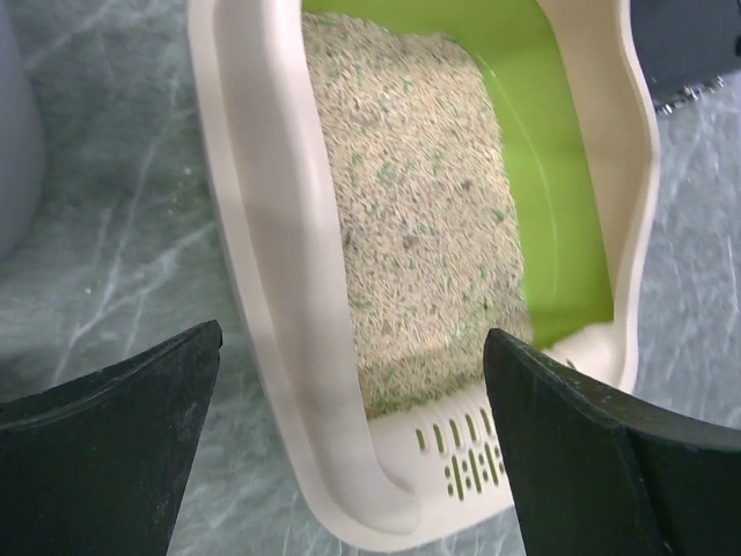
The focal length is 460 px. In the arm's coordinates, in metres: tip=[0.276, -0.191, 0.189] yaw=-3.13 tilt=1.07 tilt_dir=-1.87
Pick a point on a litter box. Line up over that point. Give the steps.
Litter box: pixel (397, 481)
Going straight down, the gripper lands at: (274, 331)
Error right in the image ≈ 0.067 m
Error up in the image ≈ -0.079 m
Image right, in the arm's axes = (cos(yaw), sin(yaw)) = (cos(-3.13), sin(-3.13)) = (-1.000, -0.012)
Image up, in the arm's axes = (-sin(yaw), cos(yaw)) = (0.012, -1.000)
Move = error right * image right + error up * image up = 0.067 * (-1.000, -0.012) + (-0.079) * (0.012, -1.000) = (-0.068, 0.078) m
New position = tip + move = (0.276, -0.191) + (-0.068, 0.078) = (0.208, -0.113) m
Distance to move = sqrt((-0.068)^2 + 0.078^2) = 0.103 m
Lined up before moving (within 0.02 m)? 0.103 >= 0.02, so no
